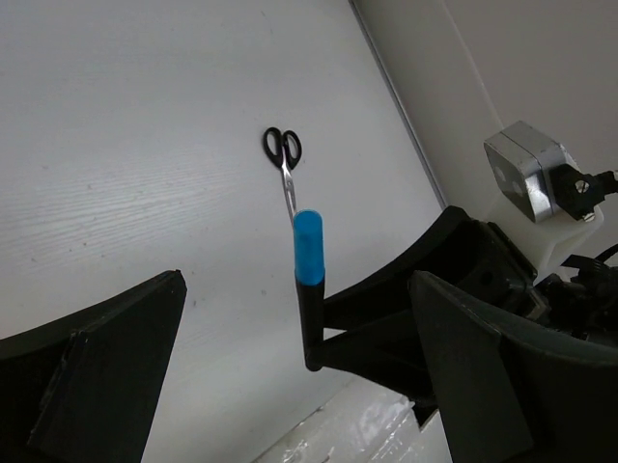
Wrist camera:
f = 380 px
Which one is deeper in the image, the spot at pixel (158, 344) or the spot at pixel (285, 147)?
Answer: spot at pixel (285, 147)
Guess how far the spot at pixel (328, 440) is from the lens. I need it in mm. Leave out the unit.
Answer: 463
What is the distance between the spot at pixel (135, 268) and the spot at pixel (139, 410), measured point to point (mm)? Leave out the unit.
Answer: 306
